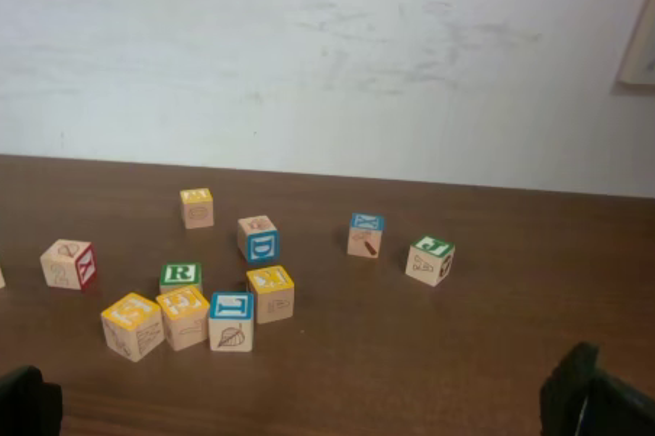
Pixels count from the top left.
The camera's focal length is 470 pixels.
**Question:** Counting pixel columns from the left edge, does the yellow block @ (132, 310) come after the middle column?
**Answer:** no

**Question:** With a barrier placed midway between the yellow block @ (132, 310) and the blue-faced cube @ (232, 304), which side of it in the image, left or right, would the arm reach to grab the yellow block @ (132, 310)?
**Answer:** left

